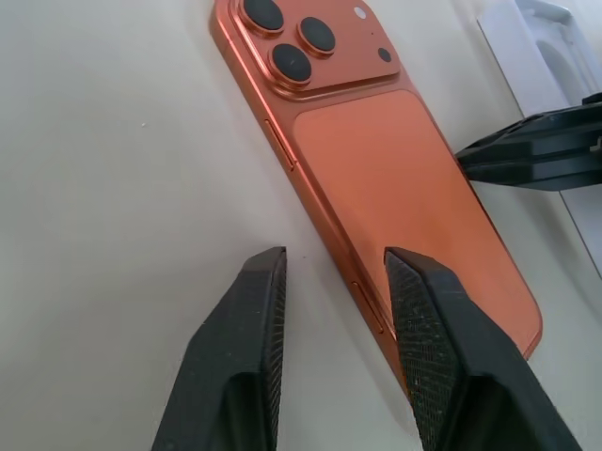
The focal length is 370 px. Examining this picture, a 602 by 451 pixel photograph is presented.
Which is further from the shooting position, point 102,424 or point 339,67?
point 339,67

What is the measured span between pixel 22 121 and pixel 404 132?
0.12m

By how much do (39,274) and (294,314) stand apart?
60 mm

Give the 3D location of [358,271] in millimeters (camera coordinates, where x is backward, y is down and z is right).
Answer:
(-109, 13, 17)

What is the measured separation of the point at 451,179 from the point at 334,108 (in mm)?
56

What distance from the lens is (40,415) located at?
6.9 centimetres

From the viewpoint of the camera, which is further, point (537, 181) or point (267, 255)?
point (537, 181)

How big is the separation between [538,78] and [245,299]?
0.22 m

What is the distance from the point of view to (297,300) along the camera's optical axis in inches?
4.06

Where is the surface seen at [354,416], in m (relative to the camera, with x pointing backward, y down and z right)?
(-0.100, 0.051, 0.014)

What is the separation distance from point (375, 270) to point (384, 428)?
4.5 cm

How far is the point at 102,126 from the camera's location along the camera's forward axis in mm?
92

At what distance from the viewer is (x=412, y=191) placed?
0.13 m

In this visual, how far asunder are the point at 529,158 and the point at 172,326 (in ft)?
0.49

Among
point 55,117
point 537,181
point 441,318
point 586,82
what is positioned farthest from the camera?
point 586,82

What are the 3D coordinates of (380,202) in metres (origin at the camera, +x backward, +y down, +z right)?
(-0.120, -0.008, 0.026)

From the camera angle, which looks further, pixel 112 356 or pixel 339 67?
pixel 339 67

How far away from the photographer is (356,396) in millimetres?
103

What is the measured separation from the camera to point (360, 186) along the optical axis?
0.387ft

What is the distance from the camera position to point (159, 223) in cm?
9.1

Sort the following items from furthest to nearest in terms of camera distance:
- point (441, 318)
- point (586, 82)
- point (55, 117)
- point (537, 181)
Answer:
1. point (586, 82)
2. point (537, 181)
3. point (55, 117)
4. point (441, 318)

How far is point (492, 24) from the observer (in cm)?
22.1

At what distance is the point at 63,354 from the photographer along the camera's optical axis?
74mm
